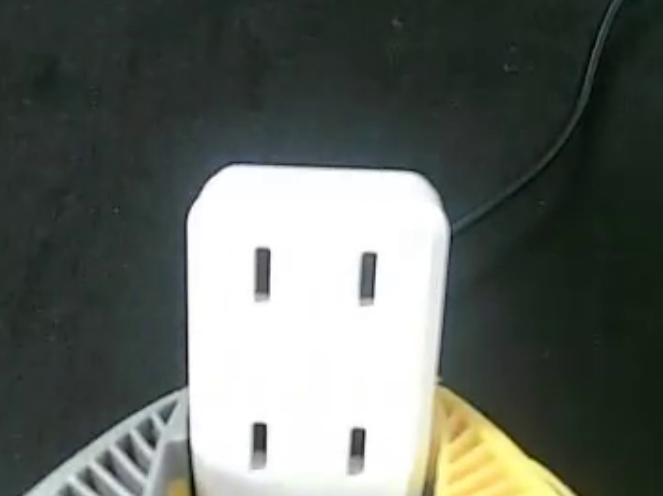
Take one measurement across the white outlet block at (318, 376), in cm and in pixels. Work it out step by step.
Real size ≈ 3.2 cm
Edges: (189, 372), (437, 381)
Size in the image = √((437 - 189)² + (381 - 372)²) = 248 px
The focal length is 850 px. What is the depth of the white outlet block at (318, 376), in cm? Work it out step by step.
Depth = focal length · real size / size in the image = 850 · 3.2 / 248 = 11.0 cm
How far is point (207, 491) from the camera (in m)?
0.116
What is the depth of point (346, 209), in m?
0.102
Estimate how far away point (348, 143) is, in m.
0.226
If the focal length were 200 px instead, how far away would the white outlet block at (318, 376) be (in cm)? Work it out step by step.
Depth = focal length · real size / size in the image = 200 · 3.2 / 248 = 2.6 cm
